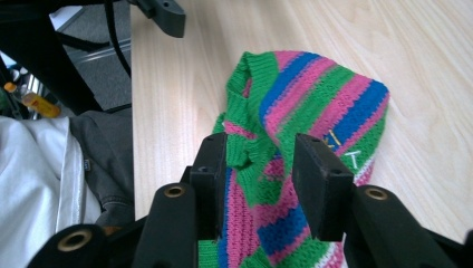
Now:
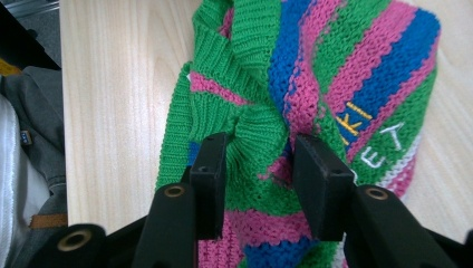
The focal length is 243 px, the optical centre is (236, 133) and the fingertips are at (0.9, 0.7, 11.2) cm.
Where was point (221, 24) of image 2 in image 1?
[244, 87]
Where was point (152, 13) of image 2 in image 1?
[196, 78]
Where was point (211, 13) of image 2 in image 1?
[238, 81]
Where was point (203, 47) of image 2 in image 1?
[232, 105]
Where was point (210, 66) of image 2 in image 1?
[237, 117]
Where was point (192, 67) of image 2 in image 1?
[225, 117]
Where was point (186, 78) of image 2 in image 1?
[221, 124]
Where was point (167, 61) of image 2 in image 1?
[207, 111]
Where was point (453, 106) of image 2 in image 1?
[405, 143]
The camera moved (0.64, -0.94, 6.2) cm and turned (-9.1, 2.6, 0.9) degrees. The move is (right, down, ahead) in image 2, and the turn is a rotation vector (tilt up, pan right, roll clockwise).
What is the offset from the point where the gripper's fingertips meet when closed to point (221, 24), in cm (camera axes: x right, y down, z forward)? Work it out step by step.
Same point in image 1: (244, 87)
Lens distortion: small, but the shift is too small to rely on once the turn is undone
Depth by eye ~ 12.8 cm
Right of the camera = (x - centre x) * depth / focal length = (221 - 236) * 12.8 / 243 = -0.8 cm
Down from the camera = (y - centre y) * depth / focal length = (24 - 133) * 12.8 / 243 = -5.7 cm
From the fingertips = (right, down, depth) - fingertips = (-0.8, -5.7, 12.8) - (0.9, 0.7, 11.2) = (-1.7, -6.4, 1.6) cm
Between the fingers? no
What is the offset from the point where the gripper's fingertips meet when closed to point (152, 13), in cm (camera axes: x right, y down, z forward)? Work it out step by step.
Same point in image 1: (196, 78)
Lens distortion: small
With the camera's turn undone = (196, 78) rotated by (9.1, -2.6, -0.9) degrees = (181, 36)
Disparity in x = 181 - 152 = 29 px
Pixels from centre = 181 - 236 = -55 px
Depth = (focal length * move right - pixels from centre * move ahead) / disparity = (243 * 0.64 - (-55) * 6.2) / 29 = (155.52 - (-341)) / 29 = 496.52 / 29 = 17.1 cm
Right of the camera = (x - centre x) * depth / focal length = (152 - 236) * 17.1 / 243 = -5.9 cm
Down from the camera = (y - centre y) * depth / focal length = (13 - 133) * 17.1 / 243 = -8.4 cm
From the fingertips = (right, down, depth) - fingertips = (-5.9, -8.4, 17.1) - (0.9, 0.7, 11.2) = (-6.8, -9.1, 5.9) cm
Between the fingers? no
